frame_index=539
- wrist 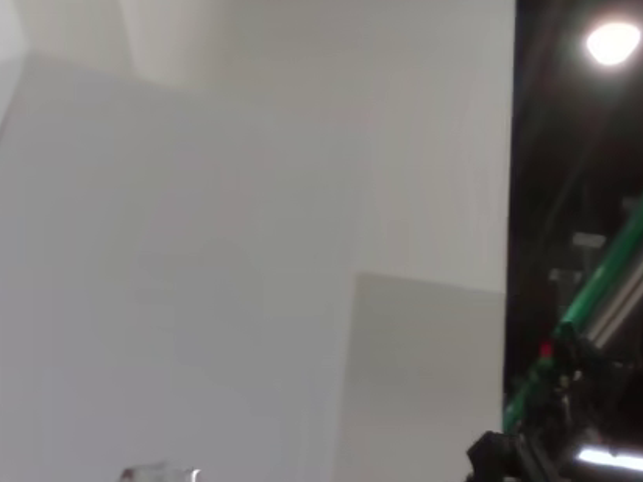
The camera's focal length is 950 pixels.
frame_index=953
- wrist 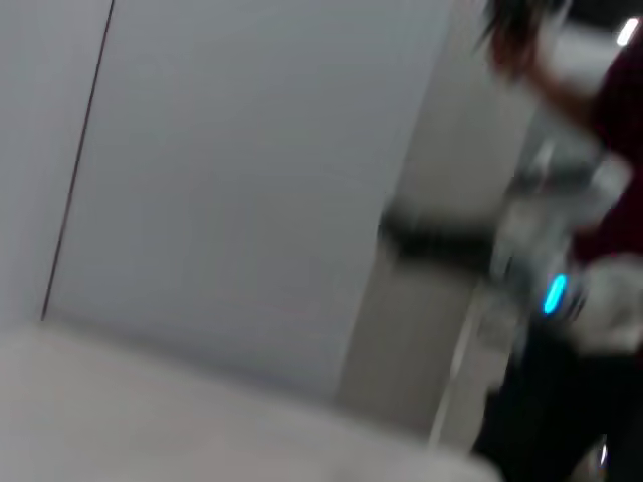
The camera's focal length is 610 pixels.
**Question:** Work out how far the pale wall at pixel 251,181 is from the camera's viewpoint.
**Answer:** About 0.77 metres

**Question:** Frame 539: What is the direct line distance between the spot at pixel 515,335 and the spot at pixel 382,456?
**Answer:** About 4.12 metres

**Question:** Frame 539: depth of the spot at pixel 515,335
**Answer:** About 5.90 metres

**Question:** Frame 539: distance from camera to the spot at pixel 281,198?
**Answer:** About 1.00 metres

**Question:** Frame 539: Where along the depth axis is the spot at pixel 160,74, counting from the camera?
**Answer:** About 1.71 metres

